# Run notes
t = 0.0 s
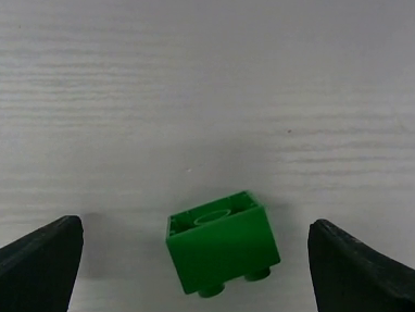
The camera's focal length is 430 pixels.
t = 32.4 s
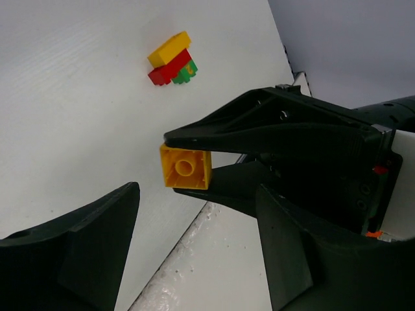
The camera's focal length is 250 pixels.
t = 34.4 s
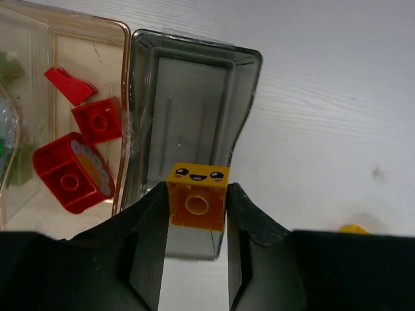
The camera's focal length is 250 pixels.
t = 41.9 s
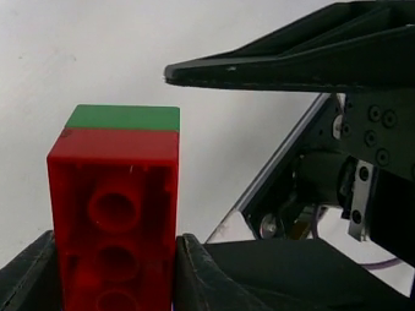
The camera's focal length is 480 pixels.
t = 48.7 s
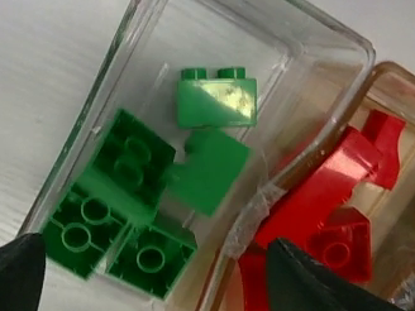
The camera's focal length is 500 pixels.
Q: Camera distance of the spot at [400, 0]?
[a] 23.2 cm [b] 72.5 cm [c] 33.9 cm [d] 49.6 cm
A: a
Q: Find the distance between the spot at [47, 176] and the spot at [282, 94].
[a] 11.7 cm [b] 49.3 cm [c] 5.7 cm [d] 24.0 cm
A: a
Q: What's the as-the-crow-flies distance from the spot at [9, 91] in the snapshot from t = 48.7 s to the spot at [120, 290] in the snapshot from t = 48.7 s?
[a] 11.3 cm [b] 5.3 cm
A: a
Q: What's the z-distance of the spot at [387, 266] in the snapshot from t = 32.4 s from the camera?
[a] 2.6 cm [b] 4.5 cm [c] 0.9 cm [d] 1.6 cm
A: b
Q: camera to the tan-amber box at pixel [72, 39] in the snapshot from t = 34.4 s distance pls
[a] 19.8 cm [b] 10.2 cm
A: a
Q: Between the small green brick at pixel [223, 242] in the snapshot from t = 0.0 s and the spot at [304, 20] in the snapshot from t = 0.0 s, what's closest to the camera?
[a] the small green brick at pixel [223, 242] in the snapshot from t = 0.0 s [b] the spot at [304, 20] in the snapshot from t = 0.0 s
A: a
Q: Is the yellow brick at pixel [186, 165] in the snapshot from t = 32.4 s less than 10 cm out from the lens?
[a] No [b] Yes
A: a
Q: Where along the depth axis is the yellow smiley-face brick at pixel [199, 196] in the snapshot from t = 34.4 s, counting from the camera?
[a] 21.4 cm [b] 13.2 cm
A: b
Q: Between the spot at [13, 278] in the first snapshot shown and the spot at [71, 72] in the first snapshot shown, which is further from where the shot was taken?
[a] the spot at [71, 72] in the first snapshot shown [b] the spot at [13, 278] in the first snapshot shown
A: a
